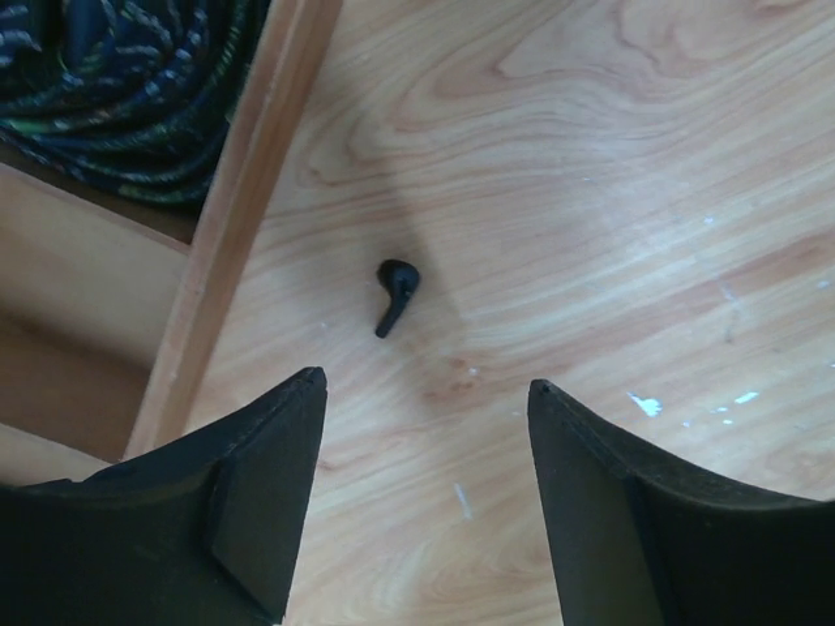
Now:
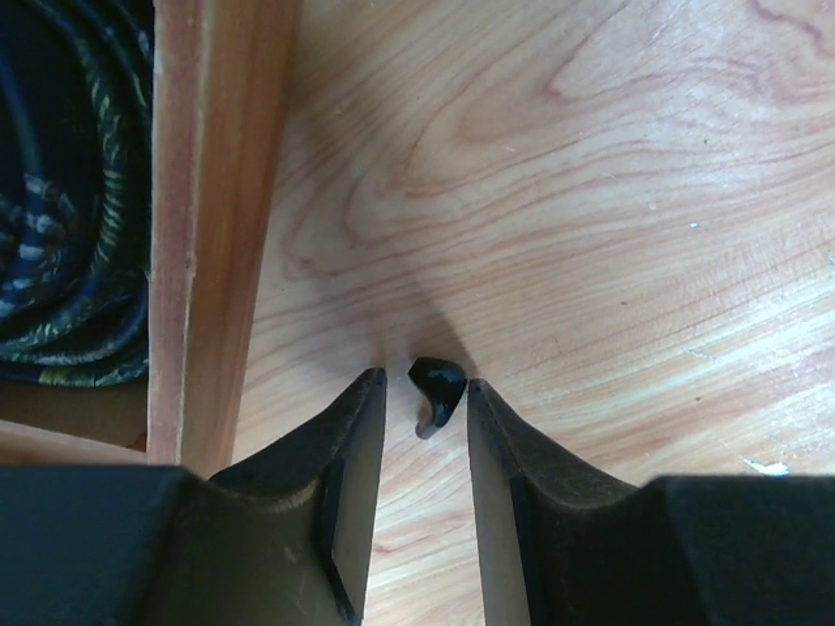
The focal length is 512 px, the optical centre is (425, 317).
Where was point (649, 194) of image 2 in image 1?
[556, 152]
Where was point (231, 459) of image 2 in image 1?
[213, 352]
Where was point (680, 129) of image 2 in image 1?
[576, 108]
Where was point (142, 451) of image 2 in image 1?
[188, 244]
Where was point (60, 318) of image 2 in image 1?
[170, 121]
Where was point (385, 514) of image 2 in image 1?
[335, 425]
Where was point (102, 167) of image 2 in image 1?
[229, 24]
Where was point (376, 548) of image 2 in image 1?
[321, 464]
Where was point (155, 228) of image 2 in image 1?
[256, 62]
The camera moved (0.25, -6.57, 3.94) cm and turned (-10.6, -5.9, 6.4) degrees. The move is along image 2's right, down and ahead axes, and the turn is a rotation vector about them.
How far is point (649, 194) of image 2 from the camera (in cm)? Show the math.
Match in image 1: (556, 152)
Lens distortion: small
Without the rotation = (556, 152) rotated by (10.6, 5.9, -6.4) degrees = (601, 13)
Shift in y = 13 - 194 = -181 px
Pixels from centre = 13 - 317 = -304 px
Depth = (focal length × move down - pixels from centre × move ahead) / shift = (512 × (-6.57) - (-304) × 3.94) / (-181) = (-3363.84 - (-1197.76)) / (-181) = -2166.08 / (-181) = 12.0 cm
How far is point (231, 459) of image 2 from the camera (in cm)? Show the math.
Match in image 1: (213, 352)
Lens distortion: small
Without the rotation = (213, 352) rotated by (10.6, 5.9, -6.4) degrees = (272, 277)
Shift in y = 277 - 459 = -182 px
Pixels from centre = 277 - 317 = -40 px
Depth = (focal length × move down - pixels from centre × move ahead) / shift = (512 × (-6.57) - (-40) × 3.94) / (-182) = (-3363.84 - (-157.6)) / (-182) = -3206.24 / (-182) = 17.6 cm
